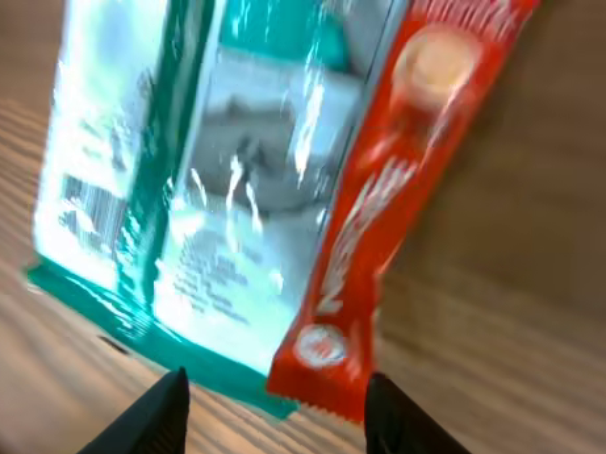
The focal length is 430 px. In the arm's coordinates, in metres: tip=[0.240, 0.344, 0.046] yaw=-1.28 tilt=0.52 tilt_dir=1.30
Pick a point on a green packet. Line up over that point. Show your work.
Green packet: pixel (210, 98)
Going straight down, the gripper lands at: (324, 341)
Error right in the image ≈ -0.045 m
Error up in the image ≈ 0.071 m
Image right, in the arm's axes = (cos(yaw), sin(yaw)) = (cos(-1.28), sin(-1.28)) = (0.287, -0.958)
Image up, in the arm's axes = (-sin(yaw), cos(yaw)) = (0.958, 0.287)
Move = error right × image right + error up × image up = -0.045 × (0.287, -0.958) + 0.071 × (0.958, 0.287) = (0.055, 0.063) m
Target = tip + move = (0.240, 0.344) + (0.055, 0.063) = (0.295, 0.407) m
Length of the move = √(0.055² + 0.063²) = 0.084 m
Lined up to begin with (within 0.02 m)? 0.084 ≥ 0.02, so no
